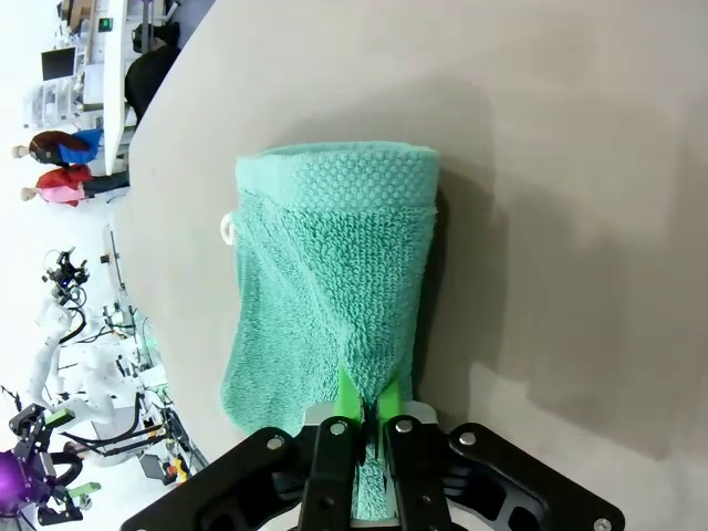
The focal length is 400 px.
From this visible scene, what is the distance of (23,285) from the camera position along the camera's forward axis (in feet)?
11.439

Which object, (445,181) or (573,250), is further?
(445,181)

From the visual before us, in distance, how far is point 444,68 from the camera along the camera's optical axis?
135 millimetres

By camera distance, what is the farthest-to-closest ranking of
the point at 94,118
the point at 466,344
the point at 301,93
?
the point at 94,118 > the point at 301,93 > the point at 466,344

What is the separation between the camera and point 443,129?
0.468 ft

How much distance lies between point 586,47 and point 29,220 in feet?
17.132

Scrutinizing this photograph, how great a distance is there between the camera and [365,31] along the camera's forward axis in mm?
160

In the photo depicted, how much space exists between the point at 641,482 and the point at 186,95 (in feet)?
1.488

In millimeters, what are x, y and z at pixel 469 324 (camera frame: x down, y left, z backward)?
(21, -44, -151)

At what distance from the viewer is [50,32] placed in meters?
2.821

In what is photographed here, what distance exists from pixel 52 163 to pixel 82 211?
0.880m

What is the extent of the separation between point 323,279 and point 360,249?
17 mm

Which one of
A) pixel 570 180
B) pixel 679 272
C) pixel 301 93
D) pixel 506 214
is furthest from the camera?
pixel 301 93

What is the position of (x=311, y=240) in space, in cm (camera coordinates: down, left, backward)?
(-1.0, 1.4, -12.9)

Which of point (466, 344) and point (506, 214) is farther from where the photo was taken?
point (466, 344)

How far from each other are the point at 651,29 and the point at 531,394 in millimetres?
129

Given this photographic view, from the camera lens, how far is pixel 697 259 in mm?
82

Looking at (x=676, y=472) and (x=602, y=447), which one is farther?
(x=602, y=447)

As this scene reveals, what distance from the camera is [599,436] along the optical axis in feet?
0.373

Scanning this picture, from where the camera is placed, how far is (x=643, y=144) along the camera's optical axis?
8.9 centimetres

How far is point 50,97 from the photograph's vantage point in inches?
143.83

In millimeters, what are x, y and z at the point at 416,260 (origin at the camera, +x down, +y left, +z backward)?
(-3, -19, -125)

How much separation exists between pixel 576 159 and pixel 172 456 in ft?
7.292
